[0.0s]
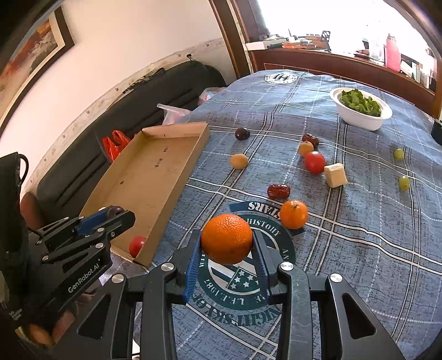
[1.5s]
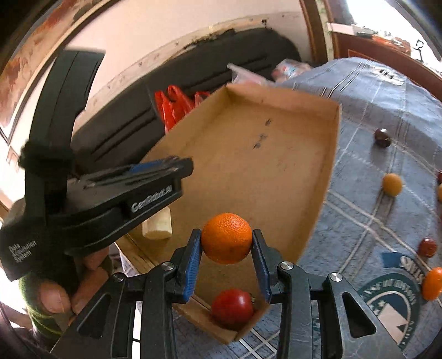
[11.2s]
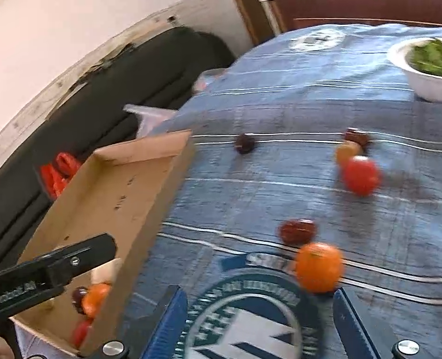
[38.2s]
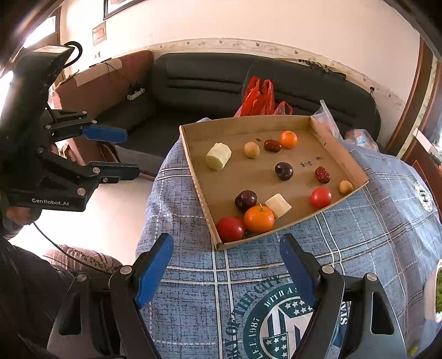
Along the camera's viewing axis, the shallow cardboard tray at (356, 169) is 0.26 metres out.
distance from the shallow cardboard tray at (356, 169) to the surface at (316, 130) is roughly 0.13 metres
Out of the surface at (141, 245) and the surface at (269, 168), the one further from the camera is the surface at (269, 168).
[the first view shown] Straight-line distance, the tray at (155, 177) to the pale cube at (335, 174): 0.31 metres.
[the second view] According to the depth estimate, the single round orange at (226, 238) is 0.10 metres from the camera.
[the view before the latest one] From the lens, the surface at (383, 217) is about 0.20 metres away.
